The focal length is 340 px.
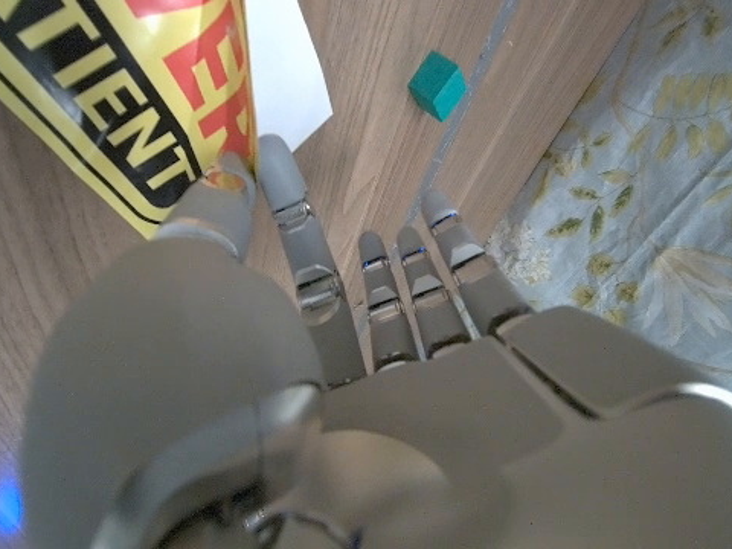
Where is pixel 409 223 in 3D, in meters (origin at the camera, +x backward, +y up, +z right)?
(-0.368, 0.050, 0.046)

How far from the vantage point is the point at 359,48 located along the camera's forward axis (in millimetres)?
199

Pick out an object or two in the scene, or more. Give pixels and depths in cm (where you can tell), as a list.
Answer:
- teal block (435, 83): 23.1 cm
- sticker (101, 92)

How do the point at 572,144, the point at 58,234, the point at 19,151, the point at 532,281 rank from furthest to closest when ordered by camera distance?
the point at 532,281 > the point at 572,144 > the point at 58,234 > the point at 19,151

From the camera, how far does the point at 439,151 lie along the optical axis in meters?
0.32

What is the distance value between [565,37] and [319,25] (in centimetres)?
28.3

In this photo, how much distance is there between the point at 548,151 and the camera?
48.8 cm

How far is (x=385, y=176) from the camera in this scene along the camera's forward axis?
288 millimetres

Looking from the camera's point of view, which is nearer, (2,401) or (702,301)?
(2,401)

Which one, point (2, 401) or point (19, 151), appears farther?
point (2, 401)

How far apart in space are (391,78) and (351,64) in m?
0.04

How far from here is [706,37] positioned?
35.2cm

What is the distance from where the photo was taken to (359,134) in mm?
240

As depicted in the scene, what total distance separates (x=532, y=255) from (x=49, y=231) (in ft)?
1.81

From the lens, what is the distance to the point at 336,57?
0.19 metres

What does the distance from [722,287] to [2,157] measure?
579 mm

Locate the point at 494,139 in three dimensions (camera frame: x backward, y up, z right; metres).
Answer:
(-0.376, 0.133, 0.138)

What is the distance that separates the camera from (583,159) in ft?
1.49
